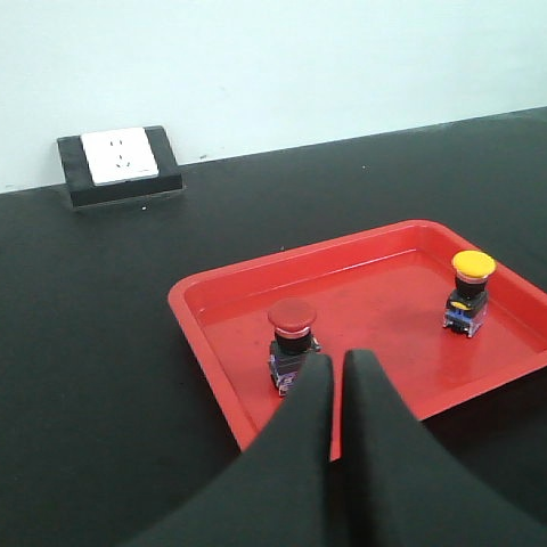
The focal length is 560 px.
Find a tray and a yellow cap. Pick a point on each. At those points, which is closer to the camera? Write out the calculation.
Tray: at (378, 284), depth ≈ 61.6 cm
Yellow cap: at (474, 264), depth ≈ 51.4 cm
Comparison: 51.4 < 61.6
Answer: yellow cap
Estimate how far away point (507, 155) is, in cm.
96.8
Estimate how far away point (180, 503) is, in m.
0.384
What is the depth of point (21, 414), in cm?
44.8
